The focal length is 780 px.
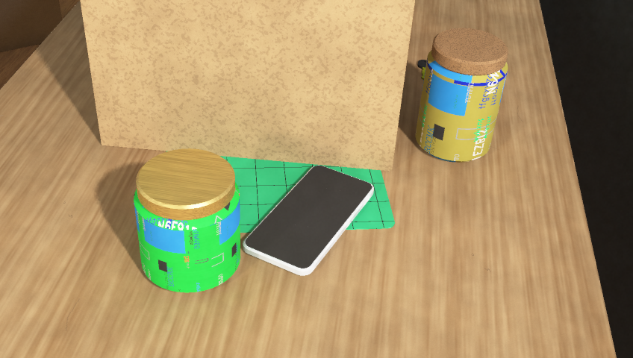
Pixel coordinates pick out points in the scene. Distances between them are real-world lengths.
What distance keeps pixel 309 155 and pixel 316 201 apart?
7.0cm

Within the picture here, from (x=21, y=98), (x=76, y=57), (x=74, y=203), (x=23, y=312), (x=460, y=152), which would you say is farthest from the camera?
(x=76, y=57)

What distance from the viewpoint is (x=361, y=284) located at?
0.664m

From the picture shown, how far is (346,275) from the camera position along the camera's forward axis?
671mm

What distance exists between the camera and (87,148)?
2.621 ft

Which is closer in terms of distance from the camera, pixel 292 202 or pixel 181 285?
pixel 181 285

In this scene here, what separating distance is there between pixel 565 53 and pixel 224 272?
1.120m

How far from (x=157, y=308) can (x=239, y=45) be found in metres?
0.251

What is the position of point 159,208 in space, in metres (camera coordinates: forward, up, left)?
(0.590, -0.022, 0.119)

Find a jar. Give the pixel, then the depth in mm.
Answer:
(461, 94), 754 mm

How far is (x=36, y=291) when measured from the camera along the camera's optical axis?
639 millimetres

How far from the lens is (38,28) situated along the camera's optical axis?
2.591 metres

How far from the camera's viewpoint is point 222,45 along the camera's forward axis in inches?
28.35

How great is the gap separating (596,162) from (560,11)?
53.0 cm

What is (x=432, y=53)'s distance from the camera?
2.516 feet

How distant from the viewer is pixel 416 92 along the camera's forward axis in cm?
91.7

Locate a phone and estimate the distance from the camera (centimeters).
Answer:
(308, 220), 71.2 centimeters

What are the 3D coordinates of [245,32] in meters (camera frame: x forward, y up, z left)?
(0.710, 0.134, 0.064)

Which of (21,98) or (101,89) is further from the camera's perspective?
(21,98)
